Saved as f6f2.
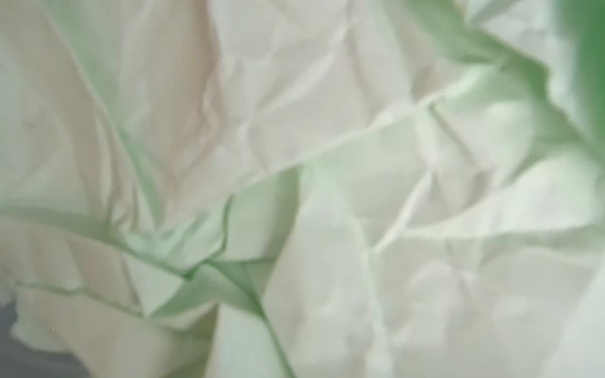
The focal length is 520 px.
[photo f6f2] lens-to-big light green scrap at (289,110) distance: 7.2 cm.
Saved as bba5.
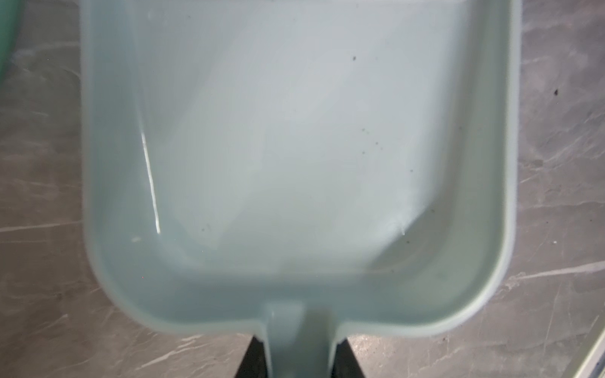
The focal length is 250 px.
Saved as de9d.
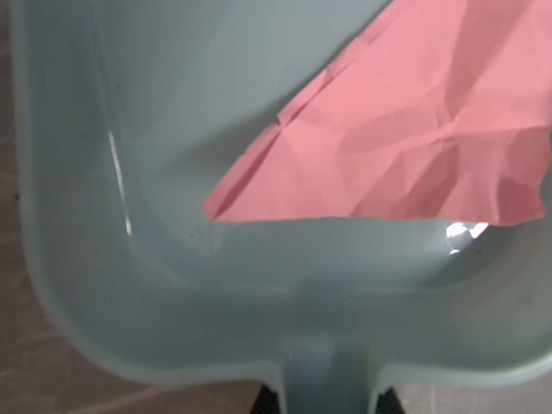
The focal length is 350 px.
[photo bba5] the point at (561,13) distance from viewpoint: 23.3 cm.
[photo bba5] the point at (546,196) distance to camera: 22.4 cm.
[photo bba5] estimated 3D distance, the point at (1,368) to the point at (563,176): 48.2 cm.
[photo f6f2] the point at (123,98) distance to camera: 7.6 cm.
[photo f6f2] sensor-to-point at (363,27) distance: 7.3 cm.
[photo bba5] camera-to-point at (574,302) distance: 22.1 cm.
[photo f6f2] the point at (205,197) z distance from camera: 7.2 cm.
